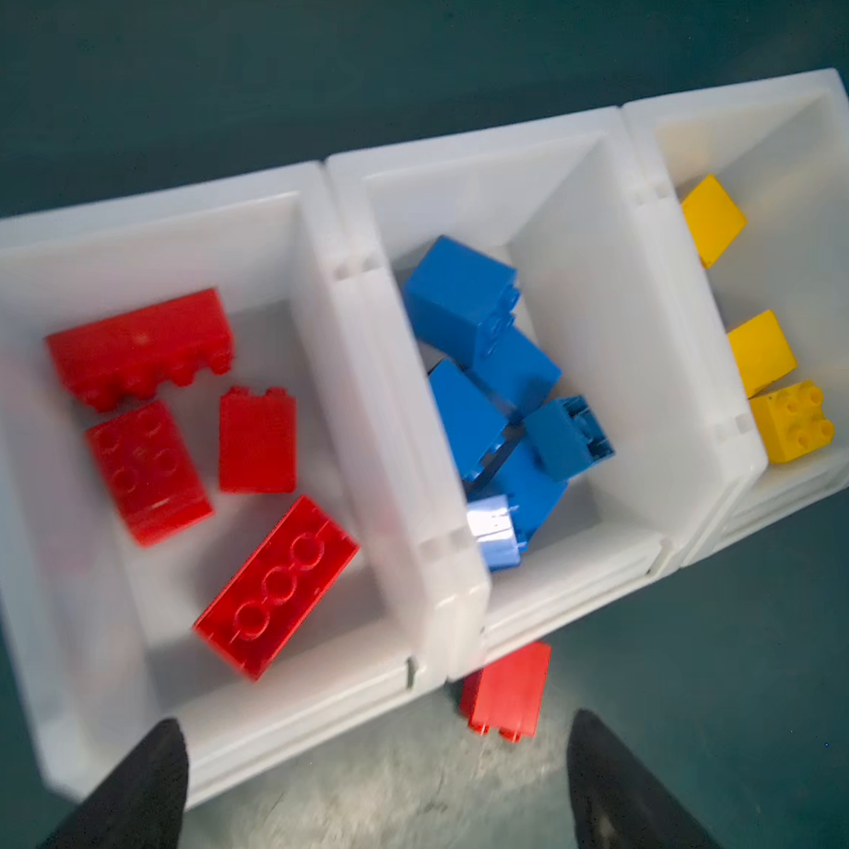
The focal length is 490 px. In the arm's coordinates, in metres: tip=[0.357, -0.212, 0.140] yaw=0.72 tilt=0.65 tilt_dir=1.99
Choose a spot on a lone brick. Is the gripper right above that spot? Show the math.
Lone brick: pixel (508, 687)
Going straight down, the gripper lands at: (313, 619)
Gap right in the image ≈ 0.088 m
Gap up in the image ≈ -0.033 m
Image right, in the arm's axes = (cos(yaw), sin(yaw)) = (cos(0.72), sin(0.72)) = (0.752, 0.659)
Image up, in the arm's axes = (-sin(yaw), cos(yaw)) = (-0.659, 0.752)
Move = gap right · image right + gap up · image up = 0.088 · (0.752, 0.659) + (-0.033) · (-0.659, 0.752) = (0.088, 0.033) m
Target = tip + move = (0.357, -0.212) + (0.088, 0.033) = (0.445, -0.179) m
Length of the move = √(0.088² + 0.033²) = 0.094 m
Lined up (within 0.02 m)? 0.094 ≥ 0.02, so no
